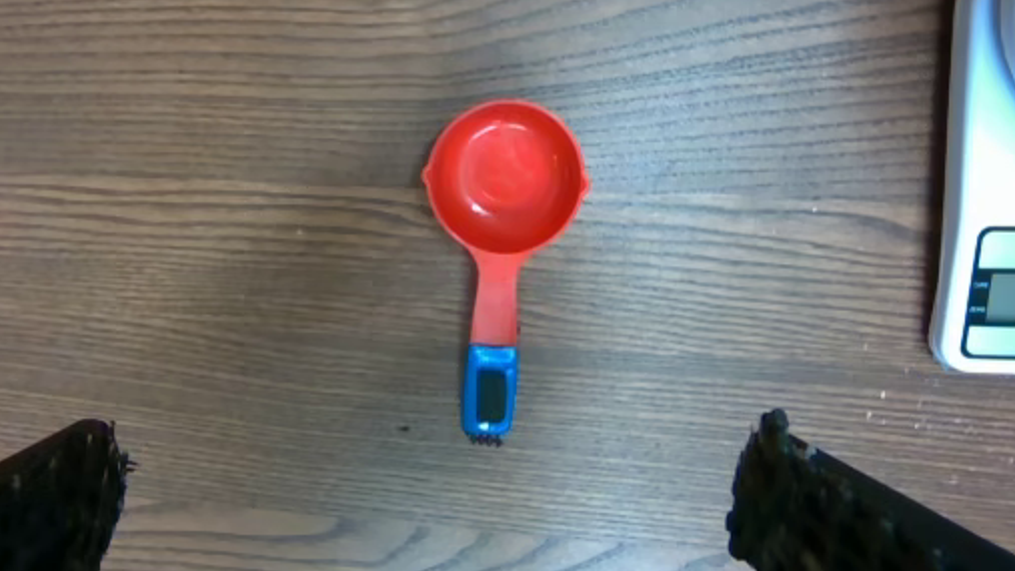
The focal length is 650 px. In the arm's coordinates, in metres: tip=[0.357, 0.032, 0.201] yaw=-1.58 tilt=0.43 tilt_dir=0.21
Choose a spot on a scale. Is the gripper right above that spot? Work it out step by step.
Scale: at (1003, 325)
Spot straight below the gripper: (480, 292)
Offset right in the image ≈ 0.212 m
Offset up in the image ≈ -0.010 m
Image right, in the arm's axes = (cos(yaw), sin(yaw)) = (cos(-1.58), sin(-1.58)) = (-0.009, -1.000)
Image up, in the arm's axes = (-sin(yaw), cos(yaw)) = (1.000, -0.009)
Move = offset right × image right + offset up × image up = 0.212 × (-0.009, -1.000) + (-0.010) × (1.000, -0.009) = (-0.012, -0.212) m
Goal = tip + move = (0.357, 0.032) + (-0.012, -0.212) = (0.345, -0.180) m
Length of the move = √((-0.012)² + (-0.212)²) = 0.212 m
Lined up (within 0.02 m)? 0.212 ≥ 0.02, so no
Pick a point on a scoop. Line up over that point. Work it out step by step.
Scoop: at (505, 179)
Spot straight below the gripper: (480, 292)
Offset right in the image ≈ 0.010 m
Offset up in the image ≈ 0.049 m
Image right, in the arm's axes = (cos(yaw), sin(yaw)) = (cos(-1.58), sin(-1.58)) = (-0.009, -1.000)
Image up, in the arm's axes = (-sin(yaw), cos(yaw)) = (1.000, -0.009)
Move = offset right × image right + offset up × image up = 0.010 × (-0.009, -1.000) + 0.049 × (1.000, -0.009) = (0.049, -0.010) m
Goal = tip + move = (0.357, 0.032) + (0.049, -0.010) = (0.406, 0.022) m
Length of the move = √(0.049² + (-0.010)²) = 0.050 m
Lined up before moving (within 0.02 m)? 0.050 ≥ 0.02, so no
